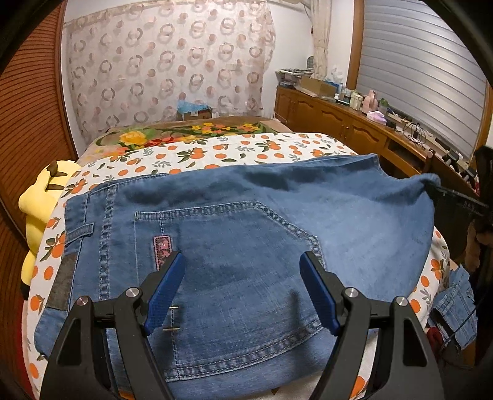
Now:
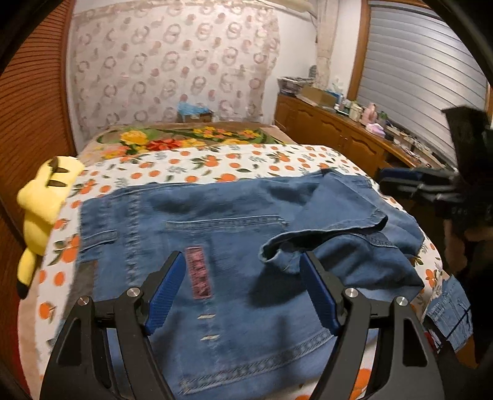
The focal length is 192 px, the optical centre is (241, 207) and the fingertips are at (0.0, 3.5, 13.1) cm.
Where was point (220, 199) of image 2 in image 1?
[190, 187]
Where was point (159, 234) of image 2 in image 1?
[131, 224]
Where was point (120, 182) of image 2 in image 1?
[107, 180]
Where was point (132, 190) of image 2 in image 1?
[110, 184]
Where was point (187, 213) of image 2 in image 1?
[159, 203]
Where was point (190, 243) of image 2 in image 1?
[159, 232]
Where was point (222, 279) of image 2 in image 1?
[188, 269]
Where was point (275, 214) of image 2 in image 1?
[251, 200]
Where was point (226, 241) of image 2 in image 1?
[197, 230]
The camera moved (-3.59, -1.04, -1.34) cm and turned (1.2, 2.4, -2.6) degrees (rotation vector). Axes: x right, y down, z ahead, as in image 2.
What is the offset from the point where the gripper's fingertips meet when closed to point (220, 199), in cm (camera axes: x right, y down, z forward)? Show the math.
In image 1: (190, 187)
Lens distortion: small
Without the rotation = (190, 187) rotated by (-1.2, -2.4, 2.6) degrees = (182, 188)
Disparity in x = 182 - 220 = -38 px
Pixels from centre = 182 - 241 = -59 px
Depth = (focal length × move right - pixels from centre × move ahead) / disparity = (192 × (-3.59) - (-59) × (-1.34)) / (-38) = (-689.28 - 79.06) / (-38) = -768.34 / (-38) = 20.2 cm
Right of the camera = (x - centre x) × depth / focal length = (220 - 241) × 20.2 / 192 = -2.2 cm
Down from the camera = (y - centre y) × depth / focal length = (199 - 207) × 20.2 / 192 = -0.8 cm
From the fingertips = (right, down, depth) - fingertips = (-2.2, -0.8, 20.2) - (0.0, 3.5, 13.1) = (-2.2, -4.3, 7.1) cm
Between the fingers? no
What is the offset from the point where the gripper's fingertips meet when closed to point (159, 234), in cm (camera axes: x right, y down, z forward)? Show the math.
In image 1: (131, 224)
Lens distortion: too large to triangulate
Depth by eye ≈ 17.2 cm
Right of the camera ≈ -7.9 cm
Down from the camera ≈ 2.6 cm
From the fingertips = (right, down, depth) - fingertips = (-7.9, 2.6, 17.2) - (0.0, 3.5, 13.1) = (-7.9, -0.9, 4.1) cm
Between the fingers? no
